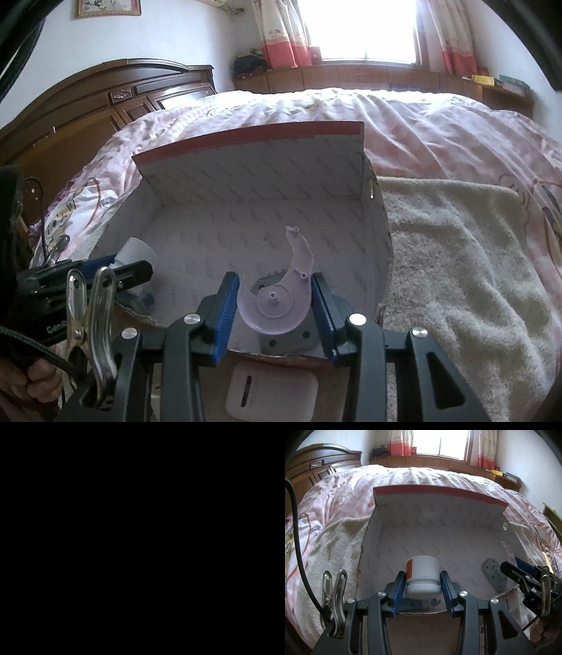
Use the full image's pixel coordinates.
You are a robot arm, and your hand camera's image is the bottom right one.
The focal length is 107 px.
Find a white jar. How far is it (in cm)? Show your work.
Pixel: (422, 574)
Edges: (406, 577), (440, 577)
Apparent size = 440 - 406 = 34 px
Real size ≈ 3.6 cm
Distance from the camera = focal length * real size / apparent size = 107 * 3.6 / 34 = 11.3 cm
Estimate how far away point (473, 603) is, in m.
0.064
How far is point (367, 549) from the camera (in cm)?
13.0
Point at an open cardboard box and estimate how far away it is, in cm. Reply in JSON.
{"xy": [441, 492], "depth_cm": 16.0}
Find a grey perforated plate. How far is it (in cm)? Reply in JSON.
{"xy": [493, 577], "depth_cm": 15.4}
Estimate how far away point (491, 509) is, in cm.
18.7
